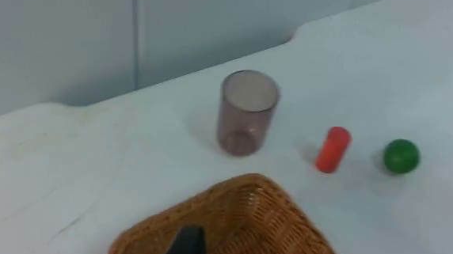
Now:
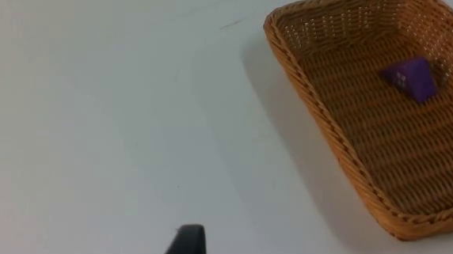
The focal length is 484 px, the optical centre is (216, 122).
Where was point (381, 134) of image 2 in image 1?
out of view
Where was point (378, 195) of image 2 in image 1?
out of view
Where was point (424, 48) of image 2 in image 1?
[280, 247]
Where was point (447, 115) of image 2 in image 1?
out of view
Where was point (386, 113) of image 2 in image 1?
out of view
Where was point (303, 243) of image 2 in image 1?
out of view
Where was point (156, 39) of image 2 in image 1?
out of view
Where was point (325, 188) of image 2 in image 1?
out of view
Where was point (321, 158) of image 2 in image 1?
out of view
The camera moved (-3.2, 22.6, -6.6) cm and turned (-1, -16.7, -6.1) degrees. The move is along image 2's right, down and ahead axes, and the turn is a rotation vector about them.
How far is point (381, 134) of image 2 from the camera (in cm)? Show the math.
In image 1: out of view, so can't triangulate
Depth ≈ 49.4 cm
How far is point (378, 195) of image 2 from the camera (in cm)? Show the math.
In image 1: out of view, so can't triangulate
Depth ≈ 39.0 cm
